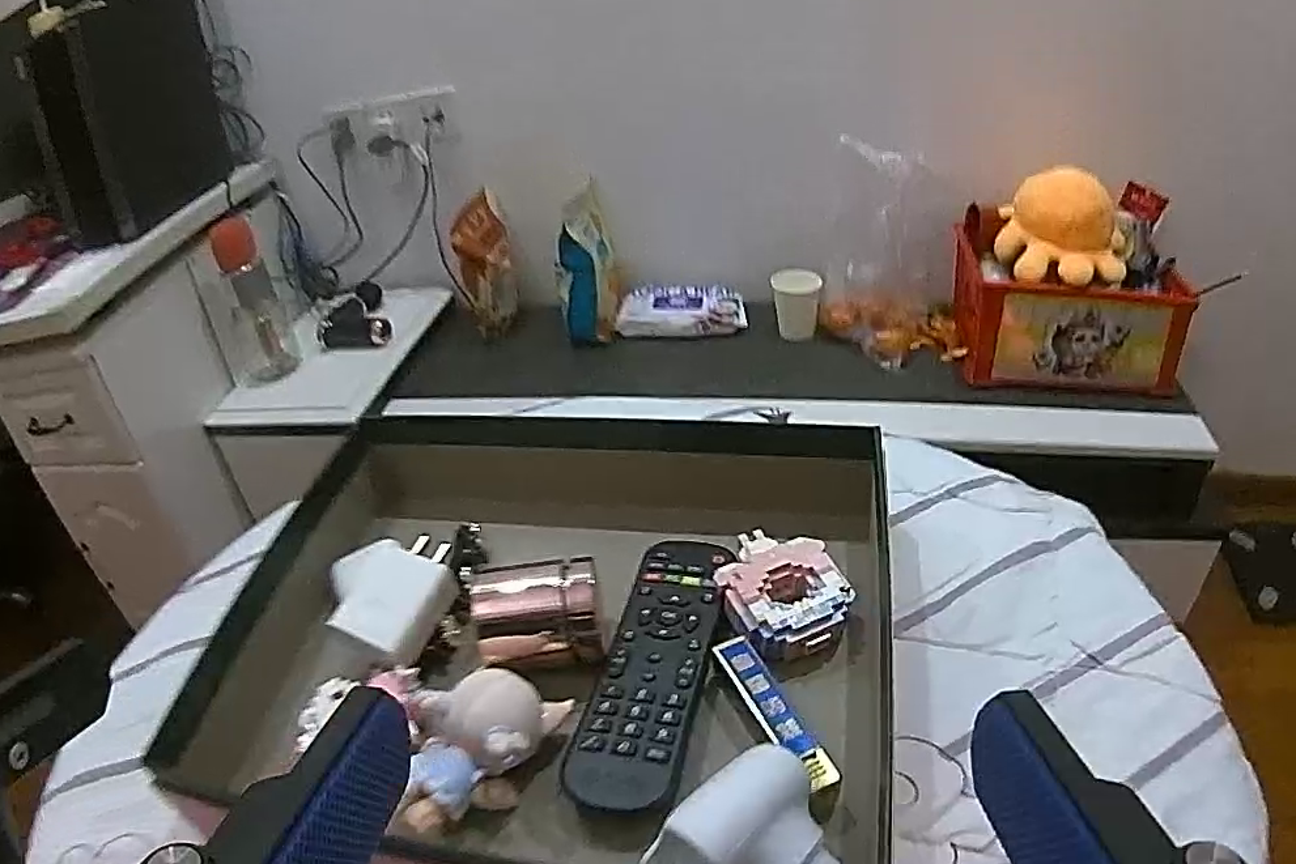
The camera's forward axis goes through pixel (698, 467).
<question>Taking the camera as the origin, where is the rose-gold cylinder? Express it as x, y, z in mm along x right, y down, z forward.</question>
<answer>(-60, 52, 325)</answer>
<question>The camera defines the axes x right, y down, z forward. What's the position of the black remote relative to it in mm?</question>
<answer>(-23, 101, 292)</answer>
